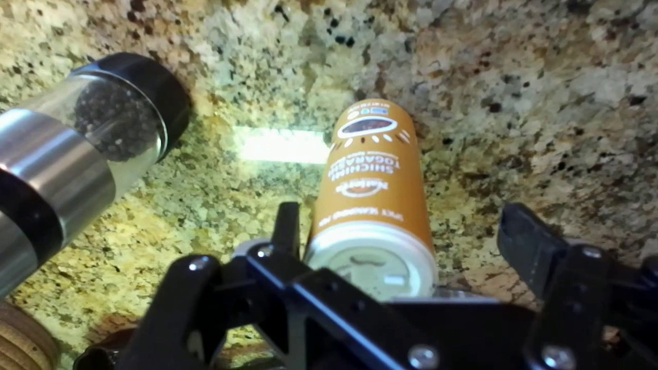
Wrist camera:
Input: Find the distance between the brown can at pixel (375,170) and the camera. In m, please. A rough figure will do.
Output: 0.16 m
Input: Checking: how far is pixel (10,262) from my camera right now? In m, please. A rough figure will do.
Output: 0.13 m
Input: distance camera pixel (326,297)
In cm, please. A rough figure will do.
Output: 9 cm
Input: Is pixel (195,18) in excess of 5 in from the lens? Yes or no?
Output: Yes
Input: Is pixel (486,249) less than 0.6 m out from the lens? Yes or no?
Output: Yes
